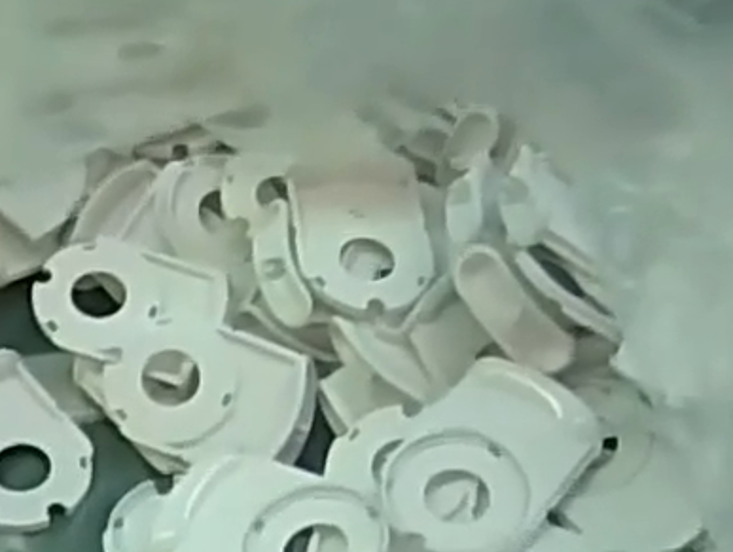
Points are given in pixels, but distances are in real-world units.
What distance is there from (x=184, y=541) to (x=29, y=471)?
82 millimetres

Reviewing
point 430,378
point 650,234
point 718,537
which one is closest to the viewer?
point 718,537

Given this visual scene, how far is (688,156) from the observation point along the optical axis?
473 mm

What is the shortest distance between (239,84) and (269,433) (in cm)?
17.2

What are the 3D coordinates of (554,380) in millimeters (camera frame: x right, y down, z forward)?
(72, 40, 468)

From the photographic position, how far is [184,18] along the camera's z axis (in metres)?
0.58

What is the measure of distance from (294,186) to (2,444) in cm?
16.2

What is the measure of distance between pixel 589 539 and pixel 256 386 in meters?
0.14

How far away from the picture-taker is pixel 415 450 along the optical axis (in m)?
0.45

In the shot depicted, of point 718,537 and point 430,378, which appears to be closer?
point 718,537

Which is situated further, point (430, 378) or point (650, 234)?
point (430, 378)

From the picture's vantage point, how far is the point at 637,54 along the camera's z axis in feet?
1.67

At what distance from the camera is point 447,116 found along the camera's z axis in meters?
0.58

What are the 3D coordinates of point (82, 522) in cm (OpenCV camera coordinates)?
(-10.8, 9.4, 46.4)

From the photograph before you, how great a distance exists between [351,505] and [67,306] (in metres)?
0.15

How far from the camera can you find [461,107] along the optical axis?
57.8 centimetres

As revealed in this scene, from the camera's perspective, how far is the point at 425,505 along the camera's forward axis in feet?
1.43

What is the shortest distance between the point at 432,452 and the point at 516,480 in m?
0.03

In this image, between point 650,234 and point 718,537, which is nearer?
point 718,537

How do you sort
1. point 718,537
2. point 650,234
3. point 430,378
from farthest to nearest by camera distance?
1. point 430,378
2. point 650,234
3. point 718,537

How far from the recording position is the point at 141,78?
1.894ft

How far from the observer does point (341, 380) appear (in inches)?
19.74

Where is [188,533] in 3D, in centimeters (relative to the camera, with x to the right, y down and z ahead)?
(-6.4, 9.3, 44.1)
